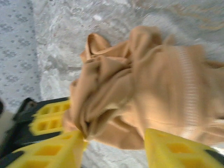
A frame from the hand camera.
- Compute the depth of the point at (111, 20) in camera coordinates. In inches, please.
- Approximately 12.3 inches.
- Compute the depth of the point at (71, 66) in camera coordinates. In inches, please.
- That's 17.5 inches.
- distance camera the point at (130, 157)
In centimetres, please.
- That's 31.3 centimetres.
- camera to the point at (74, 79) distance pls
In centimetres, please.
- The point at (74, 79) sits about 44.0 centimetres away.
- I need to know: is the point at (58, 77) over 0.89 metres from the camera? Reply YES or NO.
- NO
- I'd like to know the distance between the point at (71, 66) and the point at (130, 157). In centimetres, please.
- Around 31.4 centimetres, point to point.
